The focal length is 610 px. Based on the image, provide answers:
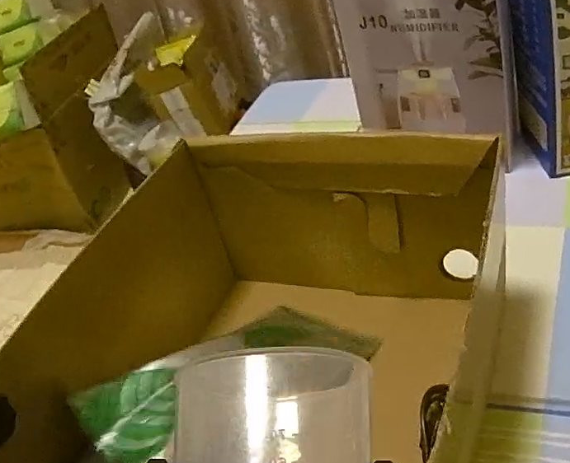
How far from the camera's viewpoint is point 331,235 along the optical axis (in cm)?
41.9

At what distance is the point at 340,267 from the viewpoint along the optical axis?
435 mm

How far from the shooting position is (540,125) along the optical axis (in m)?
0.50

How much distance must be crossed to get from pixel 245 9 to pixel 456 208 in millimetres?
1422

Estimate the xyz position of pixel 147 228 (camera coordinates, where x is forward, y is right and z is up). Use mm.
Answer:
(386, -87, 3)

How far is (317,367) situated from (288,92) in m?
0.65

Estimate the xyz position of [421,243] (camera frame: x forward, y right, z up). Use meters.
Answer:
(0.396, 0.089, -0.007)

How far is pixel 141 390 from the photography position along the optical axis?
1.038ft

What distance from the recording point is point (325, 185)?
1.297 feet

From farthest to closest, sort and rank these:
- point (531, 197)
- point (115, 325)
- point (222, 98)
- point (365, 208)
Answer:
point (222, 98)
point (531, 197)
point (365, 208)
point (115, 325)

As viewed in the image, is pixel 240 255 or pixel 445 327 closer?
pixel 445 327

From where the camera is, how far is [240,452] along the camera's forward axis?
121mm

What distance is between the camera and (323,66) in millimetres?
1711

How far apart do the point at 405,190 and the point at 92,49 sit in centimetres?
110.2

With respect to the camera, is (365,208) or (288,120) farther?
(288,120)

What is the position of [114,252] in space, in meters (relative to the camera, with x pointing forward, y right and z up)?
(0.358, -0.102, -0.011)

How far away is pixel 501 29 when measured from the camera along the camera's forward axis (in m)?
0.45

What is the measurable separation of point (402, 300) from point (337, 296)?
4.8cm

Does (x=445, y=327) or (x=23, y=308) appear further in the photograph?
(x=23, y=308)

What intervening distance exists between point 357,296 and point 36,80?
88.8 centimetres

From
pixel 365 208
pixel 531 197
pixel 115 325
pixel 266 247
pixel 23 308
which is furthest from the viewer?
pixel 23 308

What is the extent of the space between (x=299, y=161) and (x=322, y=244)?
0.07 m

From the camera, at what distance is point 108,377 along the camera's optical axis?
35.2 cm
